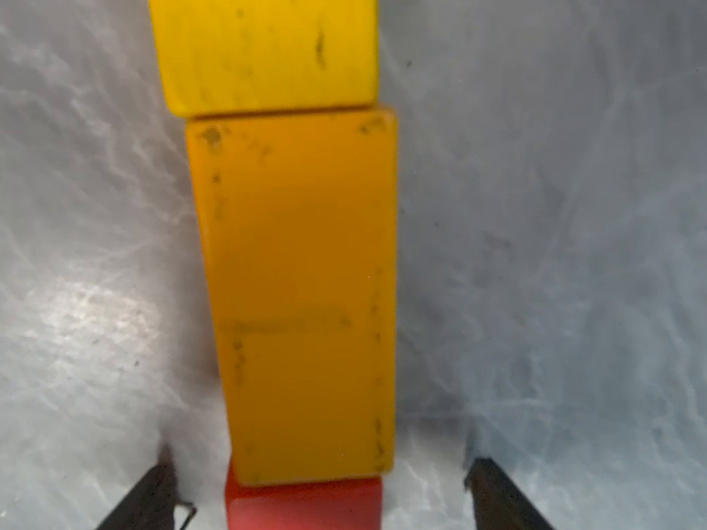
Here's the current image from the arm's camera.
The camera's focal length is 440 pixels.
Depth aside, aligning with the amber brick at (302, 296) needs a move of 0.4 centimetres left and 5.0 centimetres up.
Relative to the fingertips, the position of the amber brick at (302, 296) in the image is higher.
